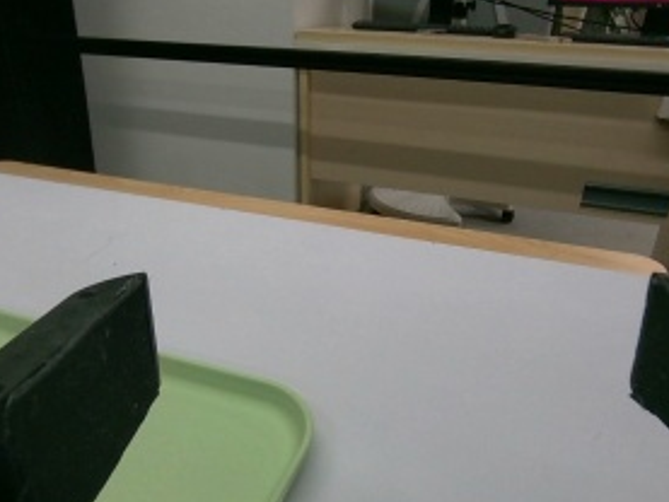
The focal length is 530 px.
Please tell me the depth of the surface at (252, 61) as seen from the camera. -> Roughly 42.0 inches
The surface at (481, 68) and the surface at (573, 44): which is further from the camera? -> The surface at (573, 44)
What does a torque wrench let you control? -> How tightly a fastener is turned
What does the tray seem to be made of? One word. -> Plastic
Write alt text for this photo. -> A robot gripper's two dark fingers over a white tabletop with a light green tray at the lower left.
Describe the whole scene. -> Two dark gripper fingers frame a white tabletop with a wood-coloured edge, and a light green tray sits at the lower left. Behind it, a black bar crosses in front of a pale wooden desk with dark equipment and cables on top.
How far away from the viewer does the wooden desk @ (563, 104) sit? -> Roughly 45.8 inches
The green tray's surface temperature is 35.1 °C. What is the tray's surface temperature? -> The tray's surface temperature is 35.1 °C.
